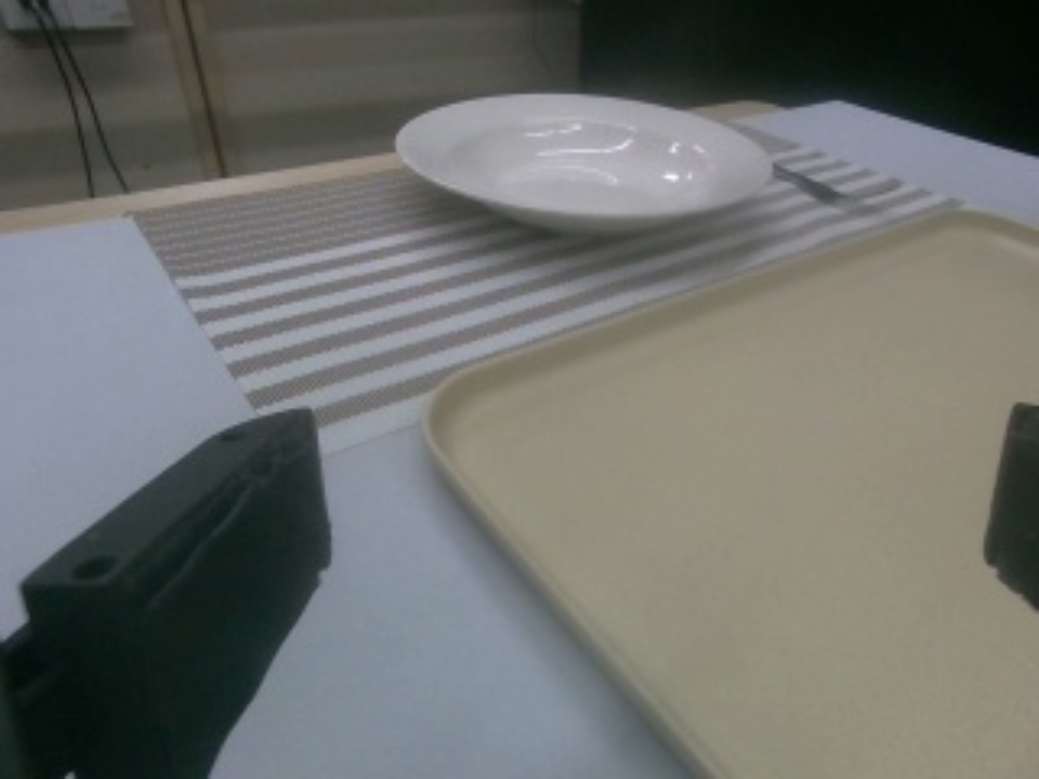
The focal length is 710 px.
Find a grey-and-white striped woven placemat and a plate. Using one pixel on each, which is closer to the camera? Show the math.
Grey-and-white striped woven placemat: pixel (358, 284), depth ≈ 32.3 cm
Plate: pixel (576, 163), depth ≈ 45.4 cm
Comparison: 32.3 < 45.4
Closer: grey-and-white striped woven placemat
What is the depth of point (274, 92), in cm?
136.5
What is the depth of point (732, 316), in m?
0.312
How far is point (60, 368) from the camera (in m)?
0.257
